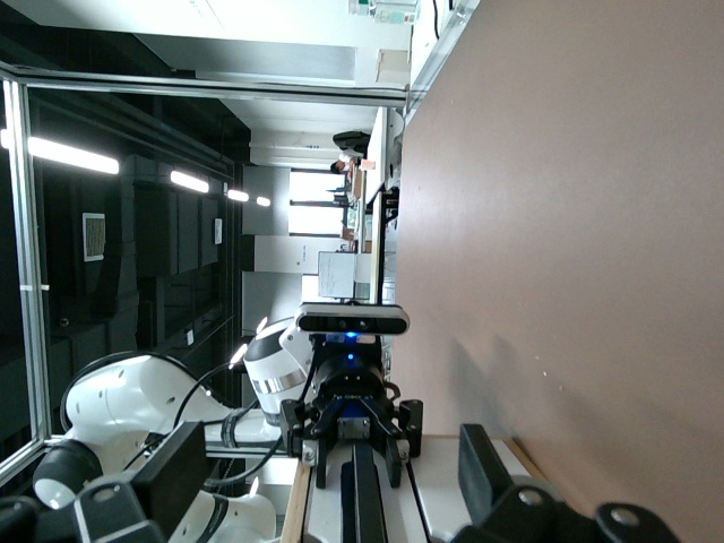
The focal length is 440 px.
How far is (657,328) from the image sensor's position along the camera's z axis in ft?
0.80

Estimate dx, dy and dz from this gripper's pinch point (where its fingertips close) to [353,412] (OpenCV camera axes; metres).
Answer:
(0.001, 0.066, 0.232)

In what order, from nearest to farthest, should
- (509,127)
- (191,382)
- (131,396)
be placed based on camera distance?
(509,127), (131,396), (191,382)

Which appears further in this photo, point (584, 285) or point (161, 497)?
point (584, 285)

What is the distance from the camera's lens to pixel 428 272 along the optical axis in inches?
36.12

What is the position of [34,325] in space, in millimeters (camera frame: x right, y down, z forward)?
(-1036, 163, 1359)

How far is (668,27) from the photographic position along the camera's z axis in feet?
0.80

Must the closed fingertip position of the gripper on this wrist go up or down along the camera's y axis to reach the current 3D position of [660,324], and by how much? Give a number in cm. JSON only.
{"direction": "up", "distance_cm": 3.1}

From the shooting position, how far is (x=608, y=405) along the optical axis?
11.30 inches

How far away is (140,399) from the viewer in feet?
2.09

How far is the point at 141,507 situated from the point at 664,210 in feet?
0.91

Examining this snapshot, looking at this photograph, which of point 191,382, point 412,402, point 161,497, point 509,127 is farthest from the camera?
point 191,382

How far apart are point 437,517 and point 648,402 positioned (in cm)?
15.7

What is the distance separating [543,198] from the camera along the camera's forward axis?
39.4 cm

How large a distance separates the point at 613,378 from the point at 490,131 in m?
0.36

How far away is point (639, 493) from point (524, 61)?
1.304ft

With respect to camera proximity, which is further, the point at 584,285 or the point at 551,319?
the point at 551,319

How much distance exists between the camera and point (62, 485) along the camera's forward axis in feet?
2.14

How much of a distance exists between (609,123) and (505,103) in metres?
0.22

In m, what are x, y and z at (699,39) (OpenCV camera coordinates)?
(0.171, -0.120, 0.222)

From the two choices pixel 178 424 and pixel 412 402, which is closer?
pixel 412 402

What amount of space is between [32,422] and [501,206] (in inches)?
64.02

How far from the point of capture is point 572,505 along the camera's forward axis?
325 millimetres

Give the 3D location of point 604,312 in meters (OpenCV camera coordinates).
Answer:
(0.163, 0.027, 0.295)

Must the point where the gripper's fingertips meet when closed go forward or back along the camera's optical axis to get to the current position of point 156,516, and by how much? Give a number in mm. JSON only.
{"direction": "back", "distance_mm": 50}

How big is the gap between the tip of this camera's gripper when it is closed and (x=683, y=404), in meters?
0.18

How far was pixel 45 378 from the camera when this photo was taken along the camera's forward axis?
1.42 meters
